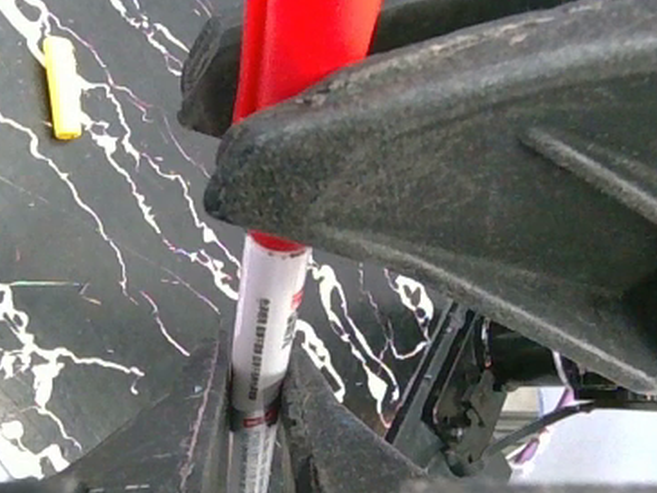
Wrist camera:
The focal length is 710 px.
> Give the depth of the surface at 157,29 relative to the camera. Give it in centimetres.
Estimated at 35.0 centimetres.
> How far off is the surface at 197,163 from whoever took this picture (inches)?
Maybe 14.0 inches.
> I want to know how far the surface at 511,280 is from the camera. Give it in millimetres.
Maybe 102 millimetres.
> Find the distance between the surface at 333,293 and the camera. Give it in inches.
Roughly 16.6 inches from the viewpoint.
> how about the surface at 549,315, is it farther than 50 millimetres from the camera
Yes
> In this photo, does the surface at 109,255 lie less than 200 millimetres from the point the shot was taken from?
No
